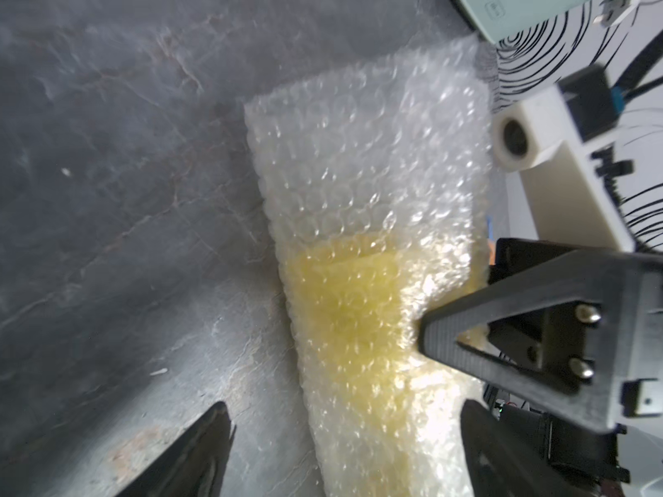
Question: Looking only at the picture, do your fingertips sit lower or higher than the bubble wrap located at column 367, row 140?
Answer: Lower

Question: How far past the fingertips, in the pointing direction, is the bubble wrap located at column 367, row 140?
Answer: Approximately 4.5 cm

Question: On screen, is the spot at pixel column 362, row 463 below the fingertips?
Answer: Yes

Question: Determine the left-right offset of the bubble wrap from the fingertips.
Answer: 0.8 cm right

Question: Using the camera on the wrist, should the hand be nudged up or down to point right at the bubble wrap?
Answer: Up

